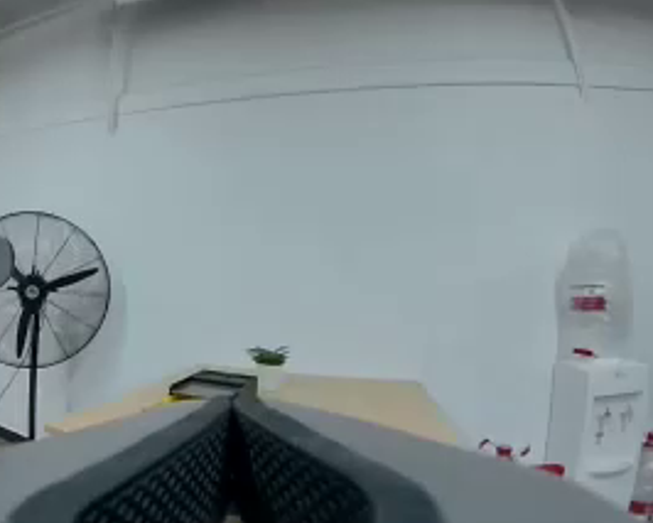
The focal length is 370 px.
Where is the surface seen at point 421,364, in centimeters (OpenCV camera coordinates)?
(40.7, 43.8, 161.0)

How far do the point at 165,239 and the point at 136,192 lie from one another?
0.330 metres

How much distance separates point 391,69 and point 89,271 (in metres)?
1.806

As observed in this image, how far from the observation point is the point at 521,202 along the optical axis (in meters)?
1.638

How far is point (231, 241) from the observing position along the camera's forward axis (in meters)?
1.713

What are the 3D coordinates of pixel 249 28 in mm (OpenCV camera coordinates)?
(-390, -1318, 1823)

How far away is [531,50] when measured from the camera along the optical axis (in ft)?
5.555

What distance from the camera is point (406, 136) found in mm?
1701

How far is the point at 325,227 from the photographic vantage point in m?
1.689

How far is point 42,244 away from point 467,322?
1.958 meters

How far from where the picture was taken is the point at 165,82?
1.830 meters

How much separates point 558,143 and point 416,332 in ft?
3.617

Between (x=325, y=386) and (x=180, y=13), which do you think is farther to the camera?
(x=180, y=13)

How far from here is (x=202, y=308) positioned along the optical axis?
169.5cm

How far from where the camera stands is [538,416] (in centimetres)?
155.1

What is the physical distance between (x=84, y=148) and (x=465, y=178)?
6.832 ft

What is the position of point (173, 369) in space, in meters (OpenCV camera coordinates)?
(-0.719, 0.541, 1.678)

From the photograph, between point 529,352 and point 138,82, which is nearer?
point 529,352

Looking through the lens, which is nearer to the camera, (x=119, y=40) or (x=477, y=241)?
(x=477, y=241)

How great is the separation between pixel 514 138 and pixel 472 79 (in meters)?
0.351

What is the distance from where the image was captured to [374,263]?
1660mm
